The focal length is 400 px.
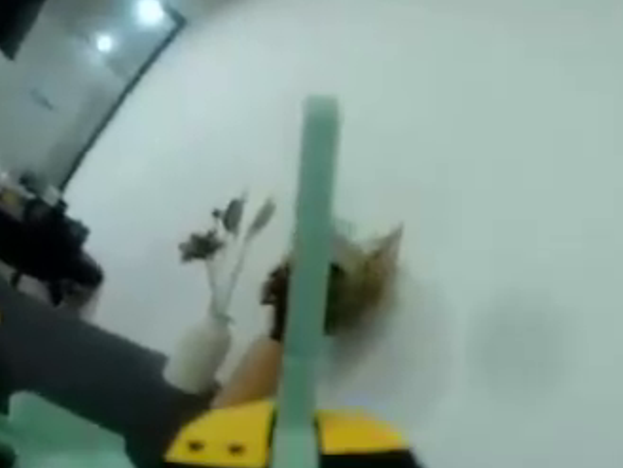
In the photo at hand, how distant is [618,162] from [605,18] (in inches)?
15.39

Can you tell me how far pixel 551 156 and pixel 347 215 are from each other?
0.395 meters

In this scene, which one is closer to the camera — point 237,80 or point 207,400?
point 207,400

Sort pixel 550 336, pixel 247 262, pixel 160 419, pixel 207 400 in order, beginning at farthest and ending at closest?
1. pixel 247 262
2. pixel 207 400
3. pixel 550 336
4. pixel 160 419

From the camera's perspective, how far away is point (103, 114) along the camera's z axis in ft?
7.063

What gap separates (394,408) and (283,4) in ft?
5.344

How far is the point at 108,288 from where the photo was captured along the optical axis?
1.183 meters

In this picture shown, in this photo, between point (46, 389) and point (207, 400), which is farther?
point (207, 400)

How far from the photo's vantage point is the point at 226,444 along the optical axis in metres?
0.076

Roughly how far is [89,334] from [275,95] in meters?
0.878

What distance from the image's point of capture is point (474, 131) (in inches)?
26.59

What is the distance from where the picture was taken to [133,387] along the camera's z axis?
17.24 inches

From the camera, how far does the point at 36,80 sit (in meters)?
1.813

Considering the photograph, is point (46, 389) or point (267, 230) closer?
point (46, 389)

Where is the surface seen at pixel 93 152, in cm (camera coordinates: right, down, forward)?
(-129.0, -47.3, 207.5)

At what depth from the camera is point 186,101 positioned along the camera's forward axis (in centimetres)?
155.6

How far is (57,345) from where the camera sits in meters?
0.399

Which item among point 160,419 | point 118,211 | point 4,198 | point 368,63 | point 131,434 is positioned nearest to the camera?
point 131,434

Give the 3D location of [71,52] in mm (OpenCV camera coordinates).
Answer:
(-1462, -1095, 1915)

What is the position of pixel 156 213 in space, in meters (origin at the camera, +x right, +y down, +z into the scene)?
(-0.501, -0.064, 1.219)

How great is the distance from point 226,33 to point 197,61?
7.88 inches

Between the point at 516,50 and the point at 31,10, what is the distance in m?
1.321

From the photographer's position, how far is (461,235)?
60.3cm
